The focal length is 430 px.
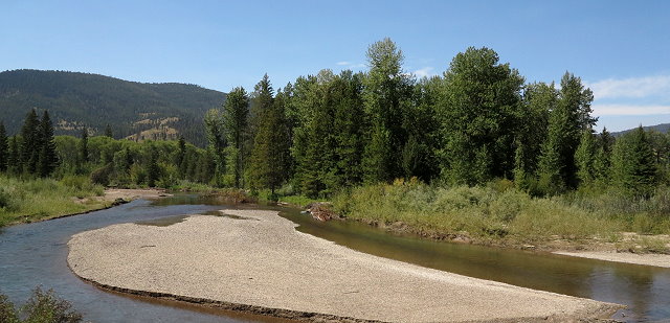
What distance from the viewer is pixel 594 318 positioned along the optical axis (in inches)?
534

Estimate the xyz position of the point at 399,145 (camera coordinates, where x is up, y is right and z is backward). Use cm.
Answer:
(183, 752, -5062)

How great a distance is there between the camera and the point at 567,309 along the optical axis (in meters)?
14.3

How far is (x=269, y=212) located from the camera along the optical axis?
42.8m

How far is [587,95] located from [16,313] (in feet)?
244

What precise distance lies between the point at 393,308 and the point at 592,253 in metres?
17.2

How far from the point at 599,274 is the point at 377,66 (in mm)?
38989

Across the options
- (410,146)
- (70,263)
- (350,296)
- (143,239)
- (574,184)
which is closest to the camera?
(350,296)

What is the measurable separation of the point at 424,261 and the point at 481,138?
28.4 meters

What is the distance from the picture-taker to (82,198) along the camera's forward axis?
49750 millimetres

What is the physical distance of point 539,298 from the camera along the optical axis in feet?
51.0

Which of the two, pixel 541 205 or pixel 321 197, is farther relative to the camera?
pixel 321 197

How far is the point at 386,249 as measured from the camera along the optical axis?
25.7 m

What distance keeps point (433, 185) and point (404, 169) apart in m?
4.18

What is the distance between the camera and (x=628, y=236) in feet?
91.0

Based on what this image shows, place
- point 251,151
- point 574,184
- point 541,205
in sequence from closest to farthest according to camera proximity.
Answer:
point 541,205
point 574,184
point 251,151

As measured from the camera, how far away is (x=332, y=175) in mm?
51312

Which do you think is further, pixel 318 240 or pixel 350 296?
pixel 318 240

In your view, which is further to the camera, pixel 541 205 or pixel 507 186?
pixel 507 186

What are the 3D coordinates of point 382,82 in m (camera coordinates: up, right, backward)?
(9.74, 5.83, -53.06)

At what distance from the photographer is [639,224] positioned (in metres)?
29.3

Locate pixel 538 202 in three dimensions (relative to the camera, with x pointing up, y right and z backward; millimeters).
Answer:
(-3217, 16043, -34156)

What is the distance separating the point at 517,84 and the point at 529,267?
1883 inches
